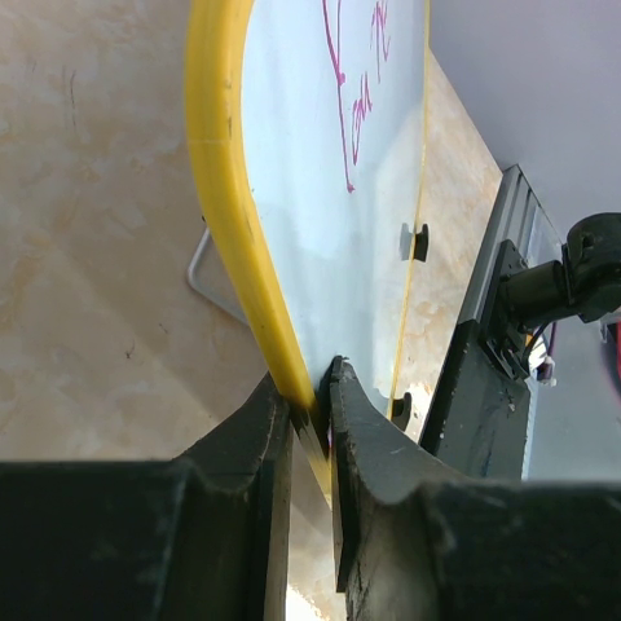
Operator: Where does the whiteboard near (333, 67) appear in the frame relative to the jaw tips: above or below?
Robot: above
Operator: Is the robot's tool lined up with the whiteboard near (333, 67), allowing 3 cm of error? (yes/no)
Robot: no
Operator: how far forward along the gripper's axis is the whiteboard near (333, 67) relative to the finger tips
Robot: 3.7 cm
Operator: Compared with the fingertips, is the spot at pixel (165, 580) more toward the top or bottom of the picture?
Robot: bottom
